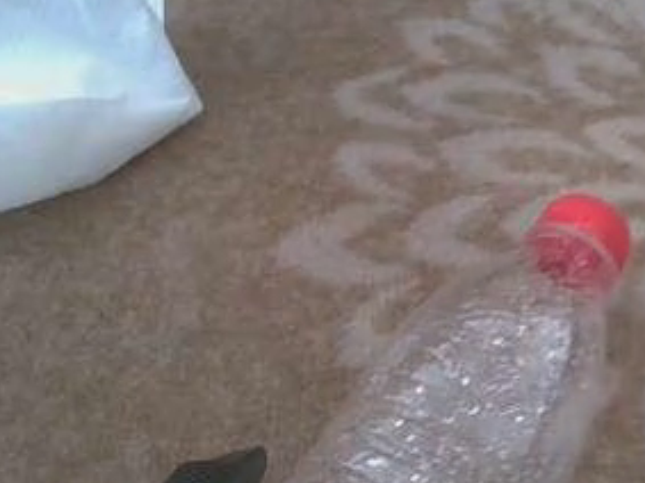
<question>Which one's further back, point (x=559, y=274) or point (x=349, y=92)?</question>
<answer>point (x=349, y=92)</answer>
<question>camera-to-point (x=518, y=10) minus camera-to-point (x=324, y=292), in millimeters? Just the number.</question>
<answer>112</answer>
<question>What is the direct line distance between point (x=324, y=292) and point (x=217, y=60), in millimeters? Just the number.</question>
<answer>166</answer>
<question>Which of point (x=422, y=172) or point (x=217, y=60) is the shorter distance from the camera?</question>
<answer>point (x=422, y=172)</answer>
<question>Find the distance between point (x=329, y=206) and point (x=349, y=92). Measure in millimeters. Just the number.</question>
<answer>75</answer>
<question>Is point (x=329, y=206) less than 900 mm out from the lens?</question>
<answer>yes</answer>
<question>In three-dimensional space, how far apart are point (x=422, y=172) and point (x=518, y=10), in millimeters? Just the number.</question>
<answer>128</answer>
